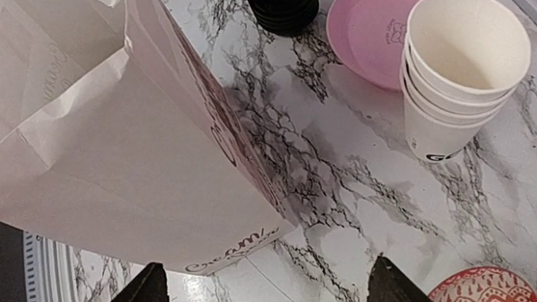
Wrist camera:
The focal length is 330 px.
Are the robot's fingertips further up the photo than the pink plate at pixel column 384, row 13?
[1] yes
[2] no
[2] no
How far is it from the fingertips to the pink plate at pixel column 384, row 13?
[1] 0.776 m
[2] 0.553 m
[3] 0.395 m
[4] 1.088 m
[3] 0.395 m
